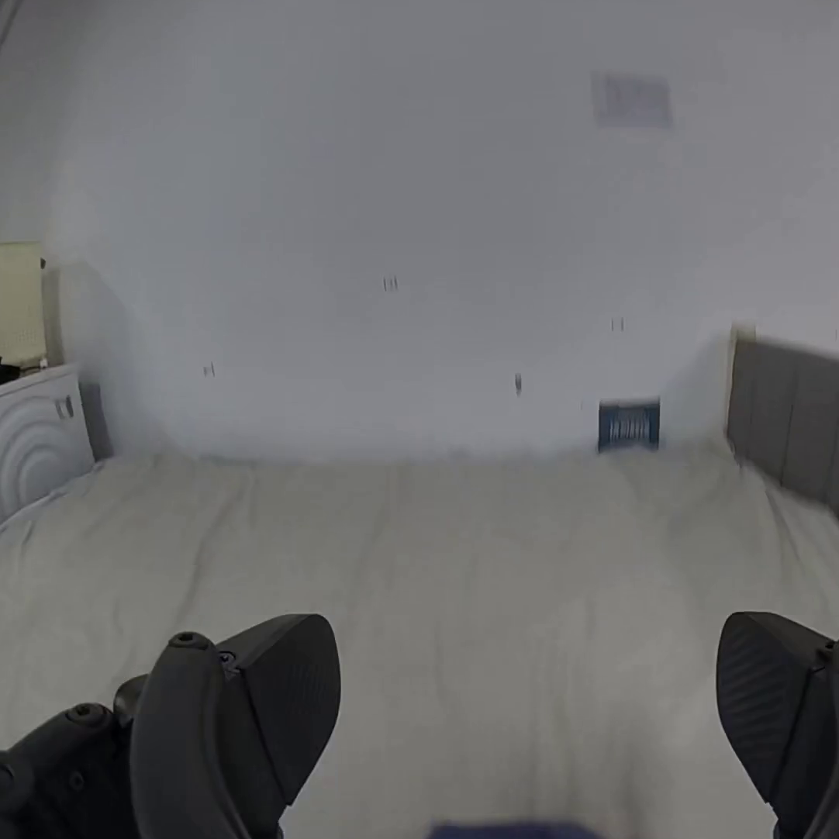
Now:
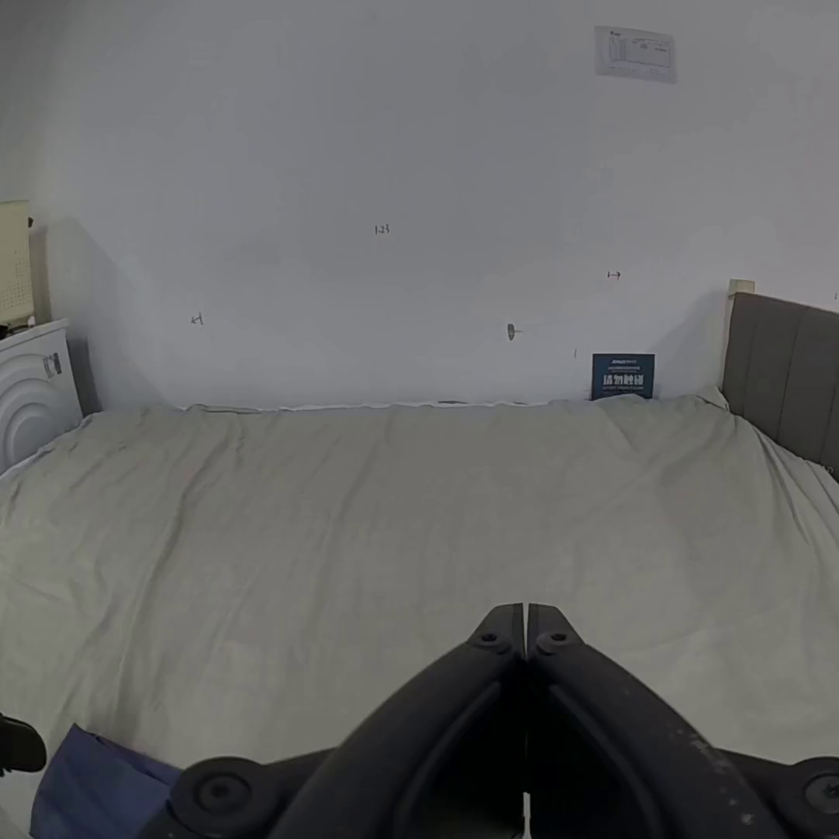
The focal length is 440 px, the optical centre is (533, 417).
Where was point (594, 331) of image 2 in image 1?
[598, 379]
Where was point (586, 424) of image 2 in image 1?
[594, 476]
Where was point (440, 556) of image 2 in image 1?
[454, 610]
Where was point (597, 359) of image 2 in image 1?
[603, 409]
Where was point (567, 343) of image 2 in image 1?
[573, 392]
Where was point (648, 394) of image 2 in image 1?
[654, 443]
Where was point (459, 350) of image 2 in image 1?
[468, 402]
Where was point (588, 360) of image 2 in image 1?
[595, 410]
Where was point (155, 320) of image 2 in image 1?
[167, 368]
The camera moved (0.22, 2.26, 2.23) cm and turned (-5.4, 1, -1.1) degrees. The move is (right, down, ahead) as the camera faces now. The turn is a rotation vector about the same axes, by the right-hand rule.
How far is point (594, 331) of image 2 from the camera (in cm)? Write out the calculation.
Same point in image 1: (598, 379)
Lens distortion: small
Corrected for the turn = (598, 379) rotated by (5.4, -1, 1.1) degrees = (592, 338)
Shift in y = 338 − 331 = 7 px, too small to triangulate
Depth ≈ 117.0 cm
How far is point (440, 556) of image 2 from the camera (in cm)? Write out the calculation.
Same point in image 1: (454, 610)
Lens distortion: too large to triangulate
Depth ≈ 53.8 cm
